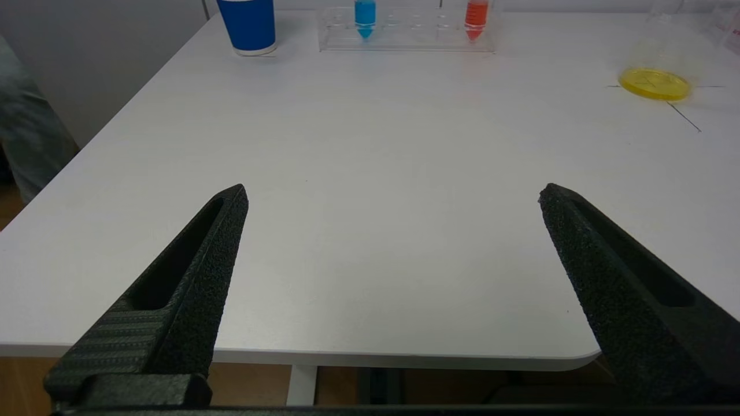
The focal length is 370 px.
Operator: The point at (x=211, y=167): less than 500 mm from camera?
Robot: yes
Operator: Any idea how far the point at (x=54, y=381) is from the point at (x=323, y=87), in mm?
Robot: 419 mm
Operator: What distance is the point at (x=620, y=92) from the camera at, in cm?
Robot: 43.1 cm
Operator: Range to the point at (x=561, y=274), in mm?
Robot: 249 mm
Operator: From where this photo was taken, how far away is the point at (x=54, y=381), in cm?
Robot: 6.1 cm
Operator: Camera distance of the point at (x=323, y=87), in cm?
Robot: 44.4 cm
